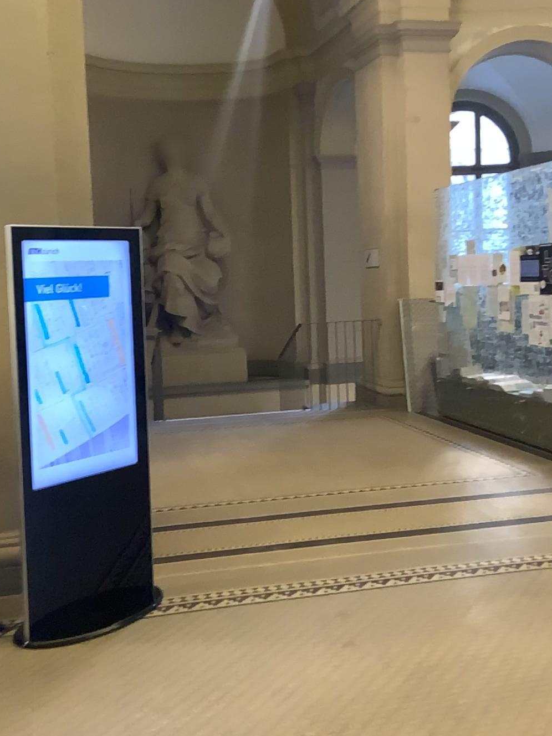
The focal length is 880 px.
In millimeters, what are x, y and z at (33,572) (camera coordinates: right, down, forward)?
(-1022, 858, 3755)

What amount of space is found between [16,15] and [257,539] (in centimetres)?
310

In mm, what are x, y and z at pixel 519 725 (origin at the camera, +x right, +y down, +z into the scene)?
(822, 1204, 3084)

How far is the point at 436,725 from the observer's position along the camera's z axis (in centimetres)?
309

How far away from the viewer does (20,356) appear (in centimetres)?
382

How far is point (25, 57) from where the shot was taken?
14.3ft

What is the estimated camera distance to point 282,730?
10.2 feet

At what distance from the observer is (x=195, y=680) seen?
3477mm

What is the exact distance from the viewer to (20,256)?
378cm

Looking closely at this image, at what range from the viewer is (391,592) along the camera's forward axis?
14.2 ft

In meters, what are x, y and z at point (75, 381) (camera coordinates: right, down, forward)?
(-0.93, 0.06, 4.09)

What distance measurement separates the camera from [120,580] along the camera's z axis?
165 inches

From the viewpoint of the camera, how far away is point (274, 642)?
12.5ft
